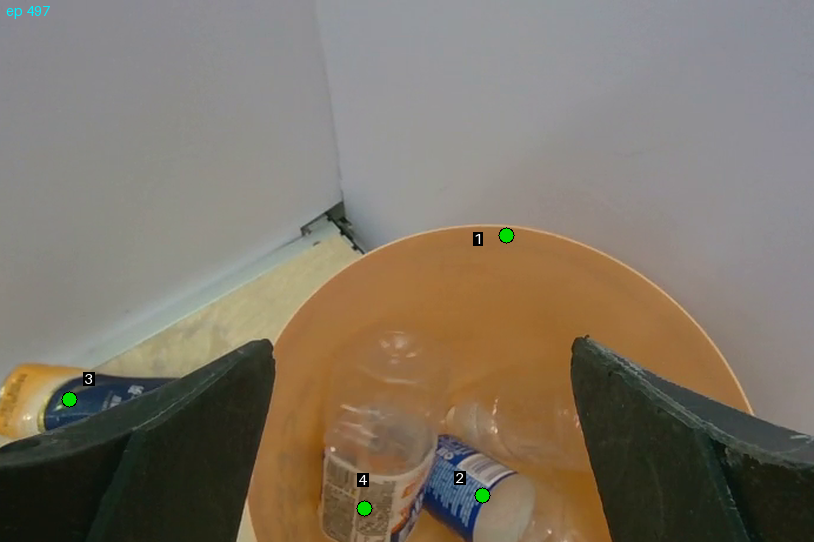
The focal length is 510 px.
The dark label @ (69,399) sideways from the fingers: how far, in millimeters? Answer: left by 298 mm
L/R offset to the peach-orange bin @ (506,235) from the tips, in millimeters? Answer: right by 50 mm
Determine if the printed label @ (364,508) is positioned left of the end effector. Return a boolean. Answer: true
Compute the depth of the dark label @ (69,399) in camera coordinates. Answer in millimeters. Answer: about 427 mm
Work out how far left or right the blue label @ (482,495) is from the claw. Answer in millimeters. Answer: right by 40 mm
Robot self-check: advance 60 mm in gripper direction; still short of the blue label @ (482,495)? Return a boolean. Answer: false
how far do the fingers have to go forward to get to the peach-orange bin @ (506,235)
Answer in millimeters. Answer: about 145 mm
